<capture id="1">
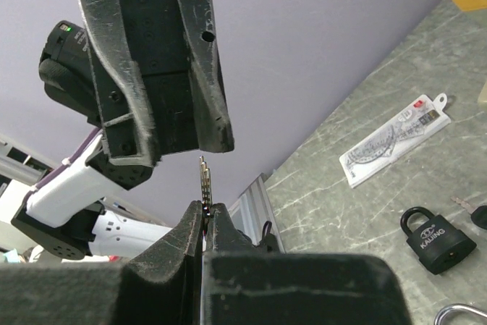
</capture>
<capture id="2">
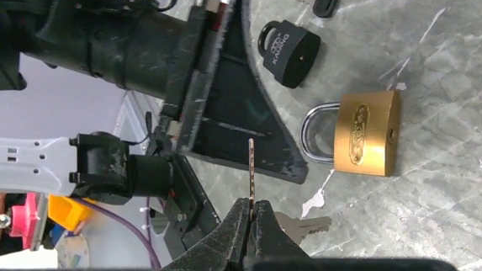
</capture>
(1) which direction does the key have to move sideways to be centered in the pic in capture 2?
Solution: left
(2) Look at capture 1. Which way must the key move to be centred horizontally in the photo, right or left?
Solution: left
